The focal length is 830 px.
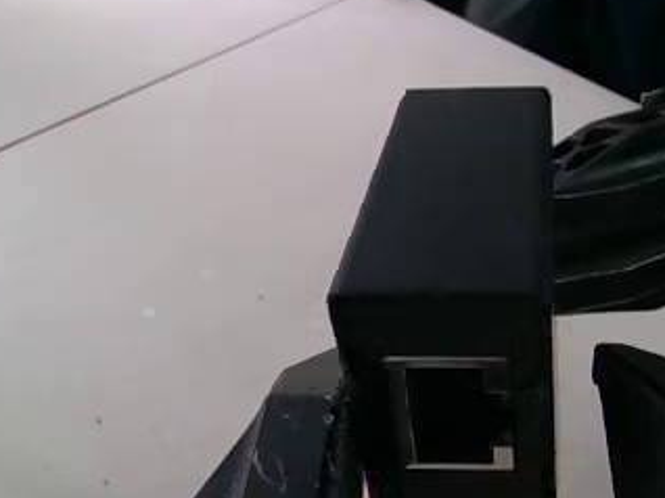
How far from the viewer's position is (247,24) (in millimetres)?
558

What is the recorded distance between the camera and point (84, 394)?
0.265 meters

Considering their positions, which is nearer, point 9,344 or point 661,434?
point 661,434

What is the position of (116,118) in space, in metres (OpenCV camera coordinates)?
(-0.103, -0.062, 0.411)

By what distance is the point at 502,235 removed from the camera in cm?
8.7

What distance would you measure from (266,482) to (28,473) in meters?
0.189

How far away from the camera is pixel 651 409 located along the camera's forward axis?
0.080m

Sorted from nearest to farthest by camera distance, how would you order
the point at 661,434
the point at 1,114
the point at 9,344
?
1. the point at 661,434
2. the point at 9,344
3. the point at 1,114

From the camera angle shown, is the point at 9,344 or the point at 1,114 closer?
the point at 9,344

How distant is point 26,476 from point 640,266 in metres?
0.181

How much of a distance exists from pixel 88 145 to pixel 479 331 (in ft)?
1.091

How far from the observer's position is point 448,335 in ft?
0.268

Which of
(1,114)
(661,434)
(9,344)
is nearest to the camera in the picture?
(661,434)

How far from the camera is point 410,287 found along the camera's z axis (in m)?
0.082

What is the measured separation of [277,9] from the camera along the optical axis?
595 mm

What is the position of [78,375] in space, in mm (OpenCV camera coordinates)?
(-81, 41, 271)

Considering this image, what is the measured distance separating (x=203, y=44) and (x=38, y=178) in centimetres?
18.8

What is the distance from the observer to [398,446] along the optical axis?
0.294ft

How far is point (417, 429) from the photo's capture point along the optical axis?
88 mm

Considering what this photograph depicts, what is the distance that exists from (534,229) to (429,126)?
1.12 inches

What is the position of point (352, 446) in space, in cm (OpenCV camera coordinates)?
(0.2, 2.1, 8.5)

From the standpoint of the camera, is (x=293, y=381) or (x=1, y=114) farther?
(x=1, y=114)
